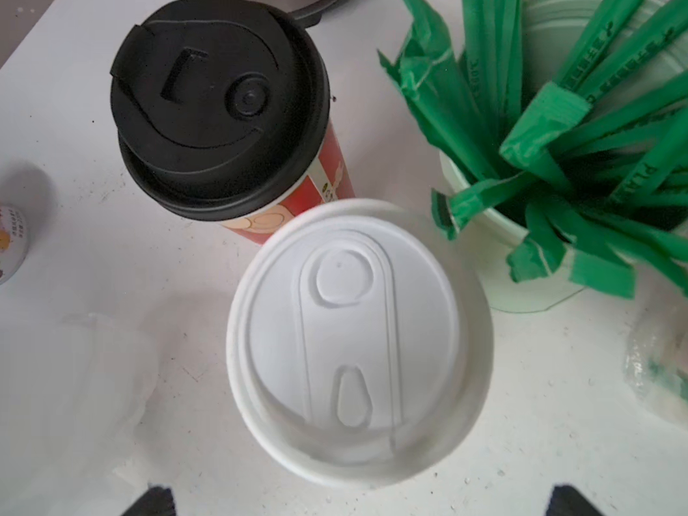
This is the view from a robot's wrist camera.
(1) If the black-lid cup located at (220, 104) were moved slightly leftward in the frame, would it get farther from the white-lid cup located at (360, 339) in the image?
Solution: yes
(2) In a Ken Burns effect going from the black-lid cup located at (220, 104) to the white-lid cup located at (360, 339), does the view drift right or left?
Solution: right
